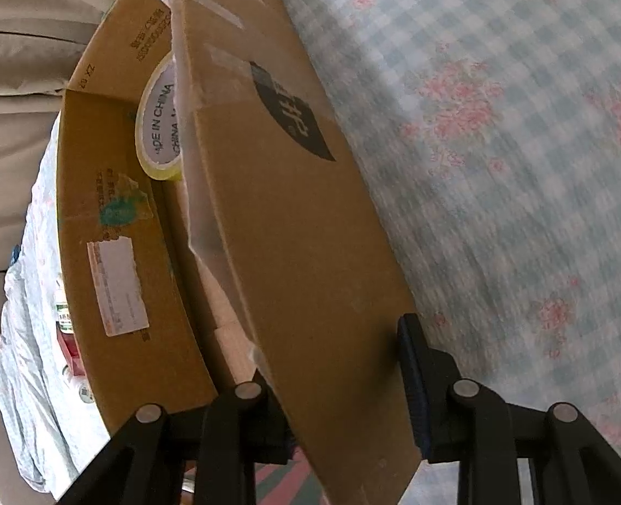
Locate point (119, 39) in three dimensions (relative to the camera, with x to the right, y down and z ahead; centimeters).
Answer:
(-16.9, -17.3, 21.3)

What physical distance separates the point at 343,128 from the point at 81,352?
9.37 inches

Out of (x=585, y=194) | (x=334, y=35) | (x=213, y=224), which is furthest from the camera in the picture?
(x=334, y=35)

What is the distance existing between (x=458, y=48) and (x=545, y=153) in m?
0.092

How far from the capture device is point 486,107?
17.7cm

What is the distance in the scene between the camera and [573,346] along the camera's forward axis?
0.157m

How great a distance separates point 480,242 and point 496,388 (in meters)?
0.097

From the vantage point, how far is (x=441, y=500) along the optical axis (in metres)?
0.200

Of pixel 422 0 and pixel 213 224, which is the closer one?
pixel 213 224

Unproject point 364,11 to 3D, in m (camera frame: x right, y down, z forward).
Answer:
(0.037, -0.187, 0.215)

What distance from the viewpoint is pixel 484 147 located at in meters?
0.180

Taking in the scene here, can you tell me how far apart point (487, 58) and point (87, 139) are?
30.3 centimetres

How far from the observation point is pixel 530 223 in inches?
6.65

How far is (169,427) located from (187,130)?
83mm

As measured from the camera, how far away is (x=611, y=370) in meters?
0.142

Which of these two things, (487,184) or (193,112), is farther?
(487,184)

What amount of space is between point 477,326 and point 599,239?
94mm

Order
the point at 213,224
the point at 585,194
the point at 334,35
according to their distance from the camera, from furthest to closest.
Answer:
the point at 334,35 > the point at 585,194 > the point at 213,224

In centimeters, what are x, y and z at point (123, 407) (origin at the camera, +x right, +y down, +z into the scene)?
(-12.4, 10.0, 17.9)

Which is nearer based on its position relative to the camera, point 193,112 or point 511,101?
point 193,112

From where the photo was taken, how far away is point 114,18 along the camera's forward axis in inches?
7.75

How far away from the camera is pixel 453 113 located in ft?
0.619

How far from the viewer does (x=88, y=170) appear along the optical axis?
217 mm
